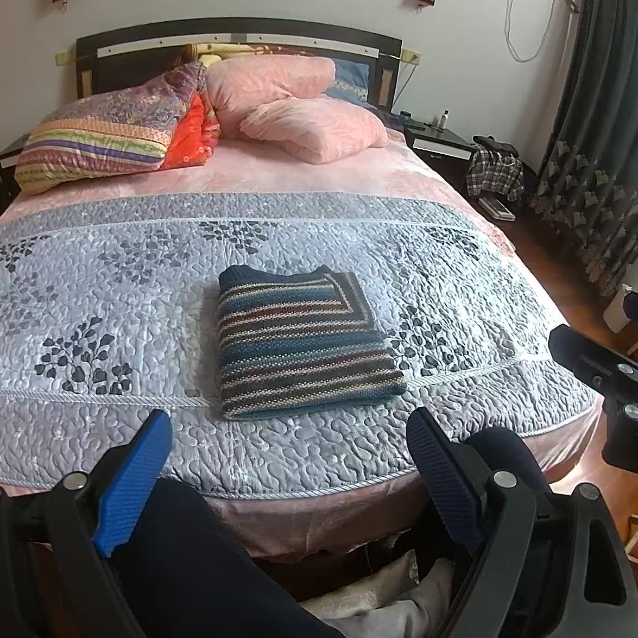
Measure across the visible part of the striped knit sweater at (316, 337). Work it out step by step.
Physical size ≈ 26.0 cm
Edges: (218, 344), (384, 333)
Apparent size = √((384 − 218)² + (344 − 333)²) = 166 px
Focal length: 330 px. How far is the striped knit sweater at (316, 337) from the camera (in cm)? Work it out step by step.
Distance = focal length × physical size / apparent size = 330 × 26.0 / 166 = 51.7 cm
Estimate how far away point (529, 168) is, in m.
2.08
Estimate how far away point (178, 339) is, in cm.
53.6
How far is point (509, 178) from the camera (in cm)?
201.8
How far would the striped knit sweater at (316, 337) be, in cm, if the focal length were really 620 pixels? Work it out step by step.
Distance = focal length × physical size / apparent size = 620 × 26.0 / 166 = 97.1 cm
